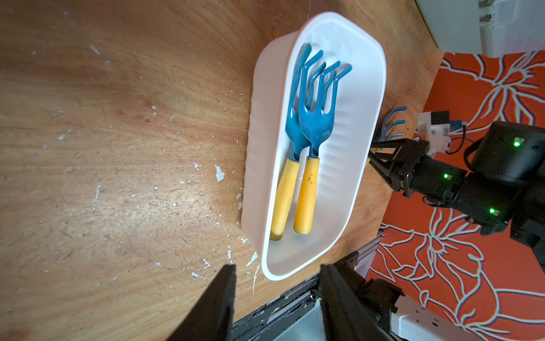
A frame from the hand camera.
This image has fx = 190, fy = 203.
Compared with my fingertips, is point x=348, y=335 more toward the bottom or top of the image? bottom
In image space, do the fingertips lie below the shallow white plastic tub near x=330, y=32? yes
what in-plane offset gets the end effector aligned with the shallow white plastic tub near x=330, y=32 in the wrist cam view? 5 cm right, then 11 cm up
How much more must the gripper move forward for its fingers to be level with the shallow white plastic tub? 13 cm
